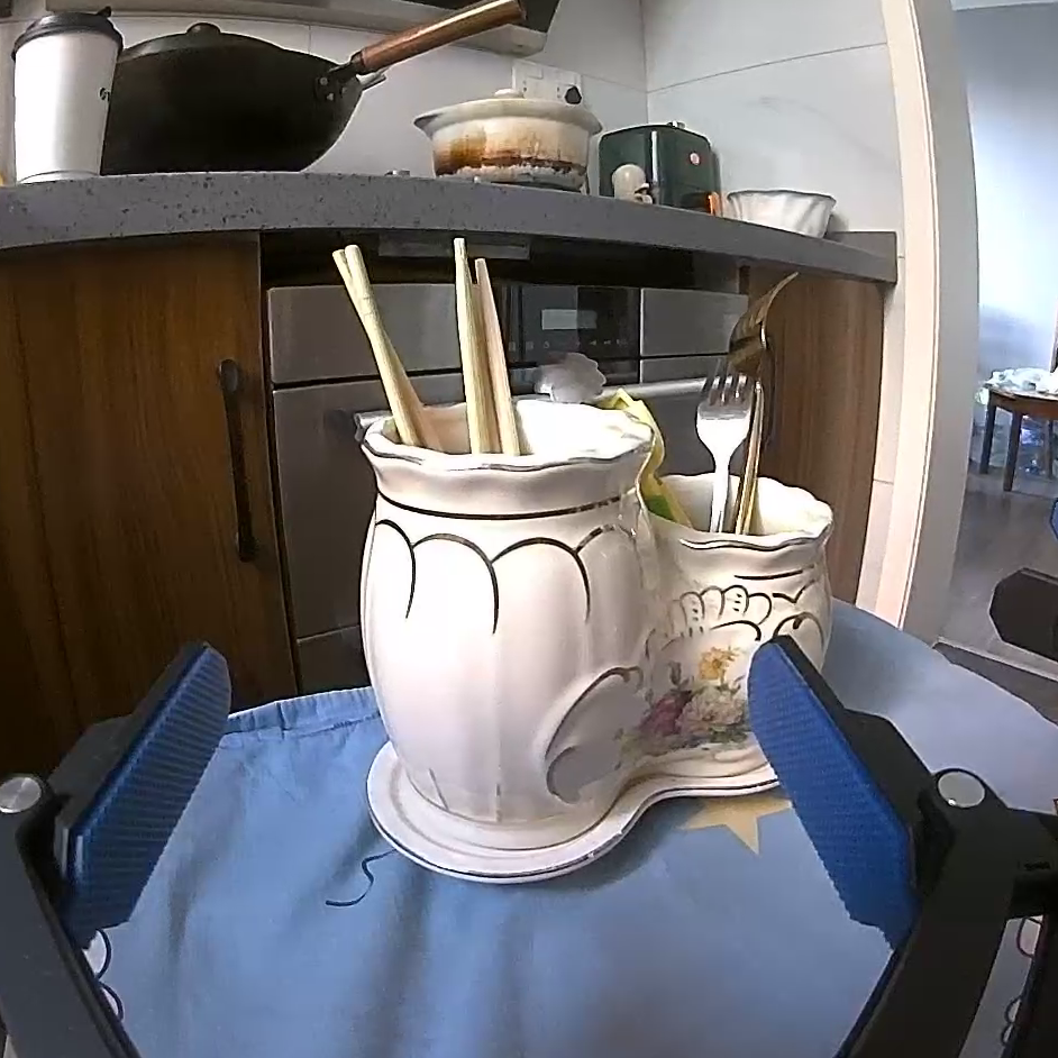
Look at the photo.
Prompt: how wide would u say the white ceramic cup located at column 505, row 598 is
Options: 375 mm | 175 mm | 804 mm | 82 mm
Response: 82 mm

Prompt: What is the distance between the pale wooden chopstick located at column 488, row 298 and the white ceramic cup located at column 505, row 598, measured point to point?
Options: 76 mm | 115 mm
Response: 115 mm

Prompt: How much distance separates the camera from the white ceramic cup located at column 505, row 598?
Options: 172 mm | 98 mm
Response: 172 mm

